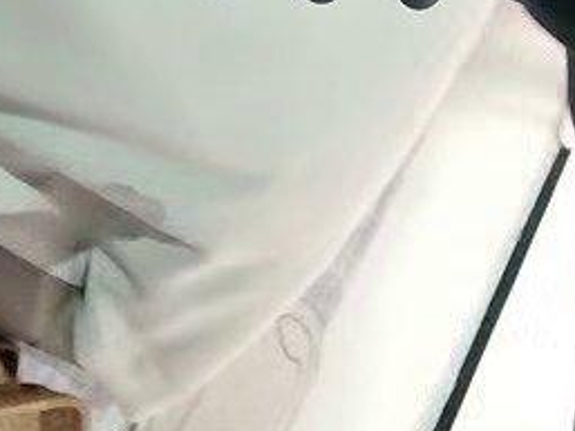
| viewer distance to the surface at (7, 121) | 0.416 meters |
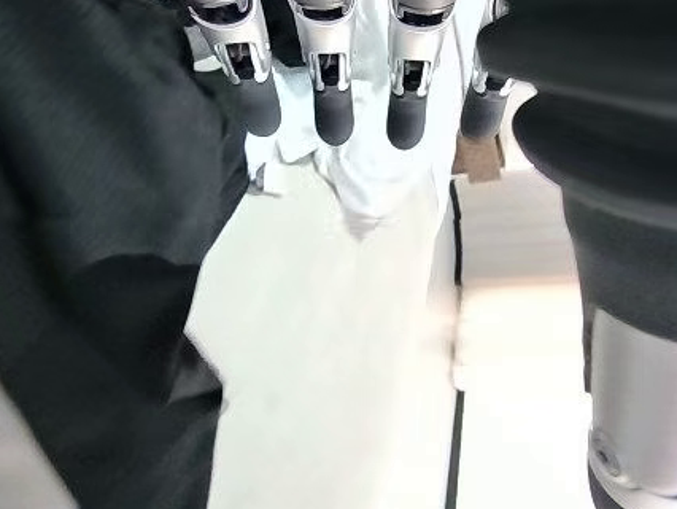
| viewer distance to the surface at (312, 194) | 0.389 meters |
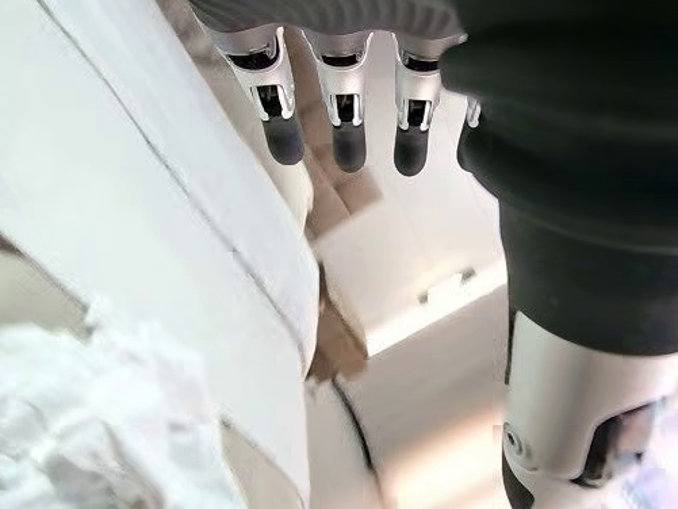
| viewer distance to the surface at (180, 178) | 0.792 meters |
